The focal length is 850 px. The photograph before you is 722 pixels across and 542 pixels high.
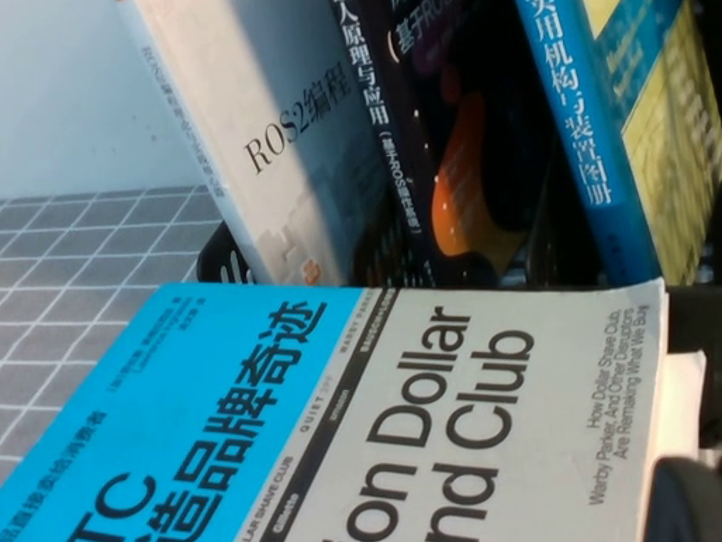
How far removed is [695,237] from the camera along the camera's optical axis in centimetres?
46.1

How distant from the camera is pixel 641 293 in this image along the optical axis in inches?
12.57

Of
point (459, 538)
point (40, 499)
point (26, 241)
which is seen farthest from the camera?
point (26, 241)

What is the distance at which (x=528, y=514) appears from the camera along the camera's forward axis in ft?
0.854

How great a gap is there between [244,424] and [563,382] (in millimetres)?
119

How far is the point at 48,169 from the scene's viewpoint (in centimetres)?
74.8

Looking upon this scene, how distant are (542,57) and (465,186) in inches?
4.43

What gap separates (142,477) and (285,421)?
0.055 m

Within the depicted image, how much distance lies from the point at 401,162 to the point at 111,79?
0.364 metres

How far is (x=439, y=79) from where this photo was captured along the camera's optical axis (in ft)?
1.385

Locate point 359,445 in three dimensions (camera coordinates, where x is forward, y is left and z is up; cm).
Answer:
(30.1, 0.1, -6.2)

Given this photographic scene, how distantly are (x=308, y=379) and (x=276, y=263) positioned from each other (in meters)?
0.131

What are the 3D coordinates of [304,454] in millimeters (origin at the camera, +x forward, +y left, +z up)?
(304, 20, -65)

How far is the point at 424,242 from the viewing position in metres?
0.441

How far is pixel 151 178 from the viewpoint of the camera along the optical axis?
700 mm

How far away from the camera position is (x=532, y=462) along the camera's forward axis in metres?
0.275

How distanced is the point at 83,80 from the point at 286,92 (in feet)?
1.039

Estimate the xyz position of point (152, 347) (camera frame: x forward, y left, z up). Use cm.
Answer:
(37.0, 9.0, -3.3)

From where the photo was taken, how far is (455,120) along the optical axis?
1.444ft

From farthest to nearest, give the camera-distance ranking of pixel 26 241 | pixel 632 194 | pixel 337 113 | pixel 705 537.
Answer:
pixel 26 241, pixel 337 113, pixel 632 194, pixel 705 537

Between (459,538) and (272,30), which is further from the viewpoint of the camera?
(272,30)

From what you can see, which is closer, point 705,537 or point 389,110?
point 705,537

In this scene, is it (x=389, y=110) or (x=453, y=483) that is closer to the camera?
(x=453, y=483)
